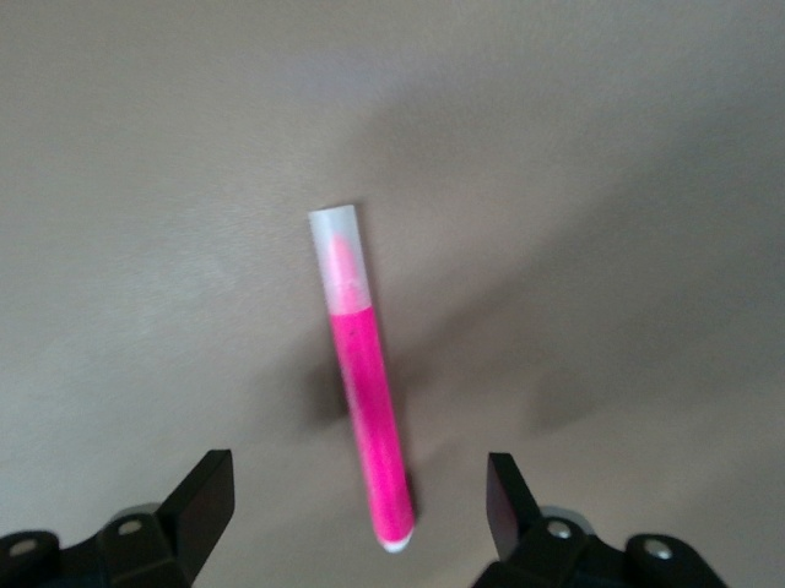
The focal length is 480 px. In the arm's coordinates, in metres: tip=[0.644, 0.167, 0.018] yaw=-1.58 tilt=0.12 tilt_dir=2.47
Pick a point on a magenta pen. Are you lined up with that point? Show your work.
Magenta pen: pixel (362, 395)
Where the gripper would land: (368, 451)
Error right in the image ≈ -0.001 m
Error up in the image ≈ 0.023 m
Image right, in the arm's axes = (cos(yaw), sin(yaw)) = (cos(-1.58), sin(-1.58)) = (-0.009, -1.000)
Image up, in the arm's axes = (-sin(yaw), cos(yaw)) = (1.000, -0.009)
Move = error right × image right + error up × image up = -0.001 × (-0.009, -1.000) + 0.023 × (1.000, -0.009) = (0.023, 0.001) m
Target = tip + move = (0.644, 0.167) + (0.023, 0.001) = (0.667, 0.168) m
Distance to move = √(0.023² + 0.001²) = 0.023 m
Lined up (within 0.02 m)? 0.023 ≥ 0.02, so no
